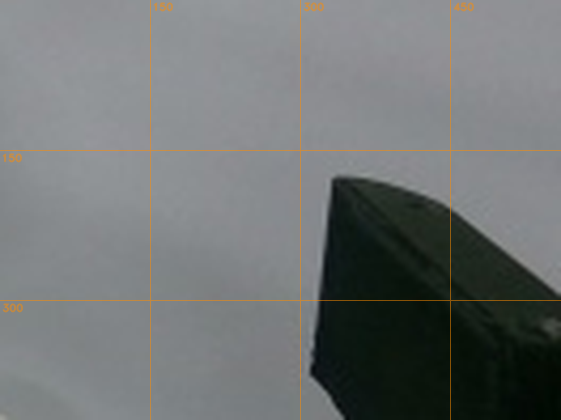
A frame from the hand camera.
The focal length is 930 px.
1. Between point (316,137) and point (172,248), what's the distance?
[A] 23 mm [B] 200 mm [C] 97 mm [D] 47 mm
D
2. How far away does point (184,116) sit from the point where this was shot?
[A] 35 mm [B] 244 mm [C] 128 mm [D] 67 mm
B
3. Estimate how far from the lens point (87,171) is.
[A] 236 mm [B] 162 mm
A
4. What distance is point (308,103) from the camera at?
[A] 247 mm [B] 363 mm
A
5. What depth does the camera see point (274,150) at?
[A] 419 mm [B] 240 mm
B
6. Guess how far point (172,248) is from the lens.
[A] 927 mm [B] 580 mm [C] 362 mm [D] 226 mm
D
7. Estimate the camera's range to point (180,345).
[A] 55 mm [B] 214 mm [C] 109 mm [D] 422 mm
B
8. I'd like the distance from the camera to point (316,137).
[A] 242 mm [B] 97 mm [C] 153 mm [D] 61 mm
A
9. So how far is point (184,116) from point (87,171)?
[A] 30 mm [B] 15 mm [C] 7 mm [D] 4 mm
A
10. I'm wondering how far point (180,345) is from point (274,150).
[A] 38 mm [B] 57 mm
B
